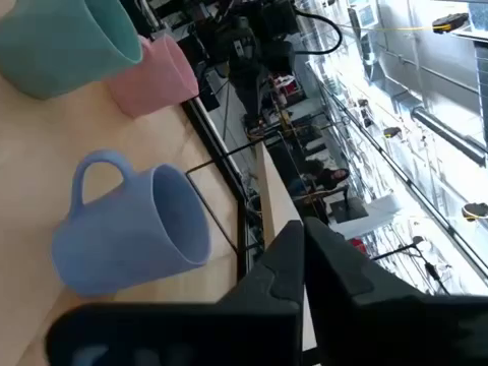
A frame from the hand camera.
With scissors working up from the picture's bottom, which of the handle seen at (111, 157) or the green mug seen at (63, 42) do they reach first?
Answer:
the handle
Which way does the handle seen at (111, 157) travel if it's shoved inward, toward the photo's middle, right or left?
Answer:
right
